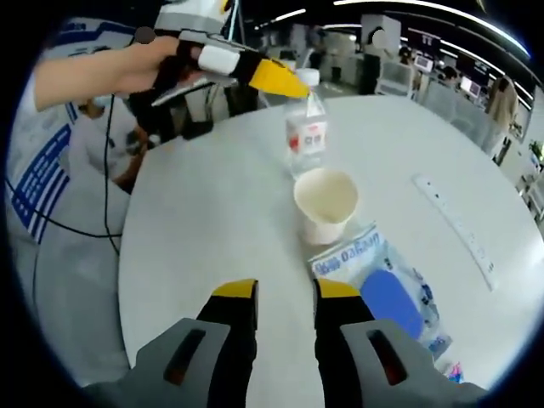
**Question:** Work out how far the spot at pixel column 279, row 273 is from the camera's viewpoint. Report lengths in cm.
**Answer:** 20.0 cm.

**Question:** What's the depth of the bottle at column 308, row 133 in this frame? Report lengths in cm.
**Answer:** 22.1 cm.

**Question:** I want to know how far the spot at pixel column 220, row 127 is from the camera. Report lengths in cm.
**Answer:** 47.4 cm.

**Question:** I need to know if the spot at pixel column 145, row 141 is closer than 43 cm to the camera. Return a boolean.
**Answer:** False

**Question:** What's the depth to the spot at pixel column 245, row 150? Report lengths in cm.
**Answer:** 37.4 cm.

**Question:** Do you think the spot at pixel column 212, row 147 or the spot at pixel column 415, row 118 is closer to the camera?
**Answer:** The spot at pixel column 212, row 147.

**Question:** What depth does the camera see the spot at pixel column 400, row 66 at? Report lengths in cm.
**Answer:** 140.4 cm.

